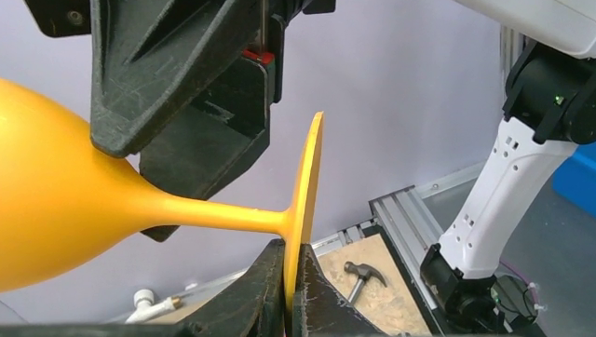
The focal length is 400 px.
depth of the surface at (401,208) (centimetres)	79
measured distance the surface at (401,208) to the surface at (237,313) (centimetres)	74
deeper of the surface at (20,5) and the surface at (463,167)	surface at (463,167)
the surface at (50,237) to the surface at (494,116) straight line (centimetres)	79
